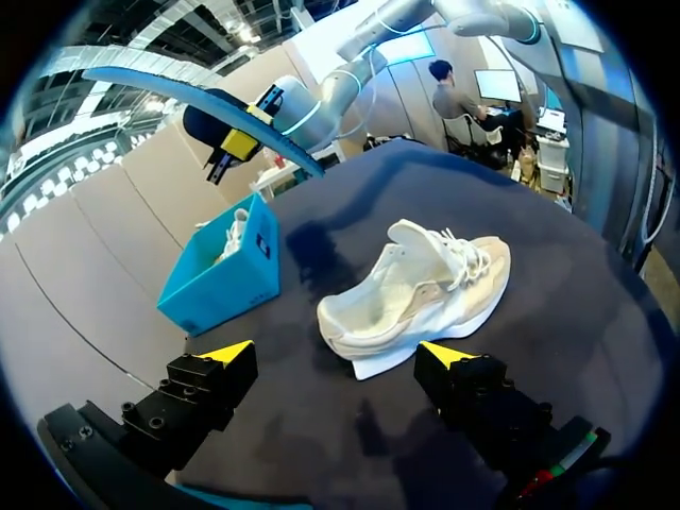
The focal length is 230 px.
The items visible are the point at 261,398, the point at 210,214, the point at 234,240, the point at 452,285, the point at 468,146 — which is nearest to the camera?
the point at 452,285

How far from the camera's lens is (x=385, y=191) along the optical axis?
0.607m

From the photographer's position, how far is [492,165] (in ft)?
5.609

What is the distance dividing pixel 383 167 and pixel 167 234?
2.289 metres

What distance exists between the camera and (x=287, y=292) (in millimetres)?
468

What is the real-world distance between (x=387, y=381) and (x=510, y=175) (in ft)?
7.435

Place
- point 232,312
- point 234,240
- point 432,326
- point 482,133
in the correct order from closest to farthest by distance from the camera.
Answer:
1. point 432,326
2. point 232,312
3. point 234,240
4. point 482,133

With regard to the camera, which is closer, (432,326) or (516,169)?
(432,326)

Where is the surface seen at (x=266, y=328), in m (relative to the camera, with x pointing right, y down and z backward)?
(-0.142, 0.136, -0.416)

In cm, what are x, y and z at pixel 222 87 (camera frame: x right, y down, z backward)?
(-121.8, -182.9, -161.2)

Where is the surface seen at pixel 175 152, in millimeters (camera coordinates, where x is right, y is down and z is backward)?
(-1842, -1230, -1845)

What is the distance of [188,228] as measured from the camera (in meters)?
2.127

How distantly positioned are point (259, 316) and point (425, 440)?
388 millimetres

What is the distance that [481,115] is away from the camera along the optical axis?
1.393m

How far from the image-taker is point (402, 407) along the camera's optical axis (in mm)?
223

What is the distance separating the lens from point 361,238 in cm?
49.7

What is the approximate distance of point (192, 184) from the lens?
2.112 metres

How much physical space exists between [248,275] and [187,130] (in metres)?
0.300

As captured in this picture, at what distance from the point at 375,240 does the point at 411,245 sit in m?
0.224

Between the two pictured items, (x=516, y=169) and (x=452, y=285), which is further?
(x=516, y=169)

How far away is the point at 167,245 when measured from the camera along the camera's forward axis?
1847 millimetres

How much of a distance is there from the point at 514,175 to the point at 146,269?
348.0 centimetres

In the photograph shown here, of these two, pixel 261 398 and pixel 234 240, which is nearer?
pixel 261 398
